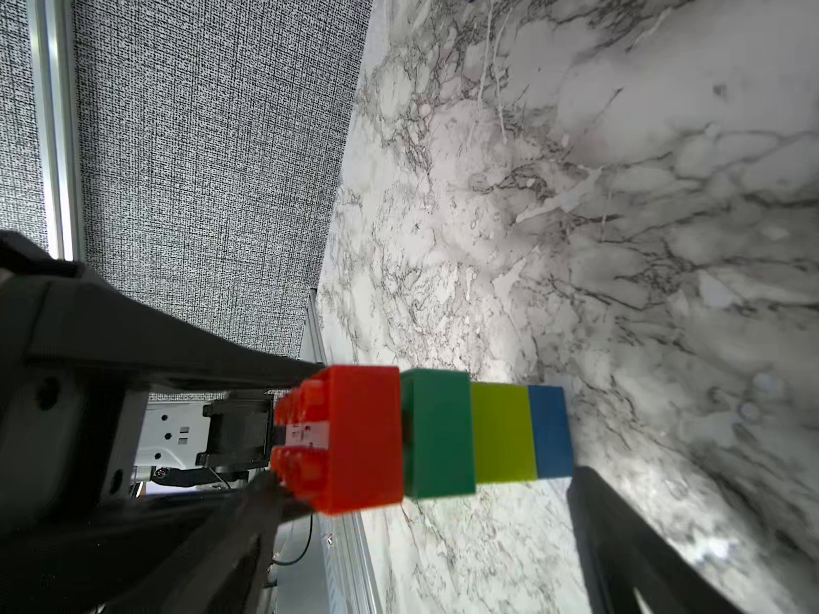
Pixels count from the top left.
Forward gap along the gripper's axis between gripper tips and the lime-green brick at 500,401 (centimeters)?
3.4 centimeters
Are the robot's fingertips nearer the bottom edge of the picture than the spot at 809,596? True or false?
false
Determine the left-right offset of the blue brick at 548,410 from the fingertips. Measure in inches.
right 1.9 inches
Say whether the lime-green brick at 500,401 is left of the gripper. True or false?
false
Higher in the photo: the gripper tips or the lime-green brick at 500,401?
the lime-green brick at 500,401
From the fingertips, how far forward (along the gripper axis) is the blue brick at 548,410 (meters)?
0.041 meters
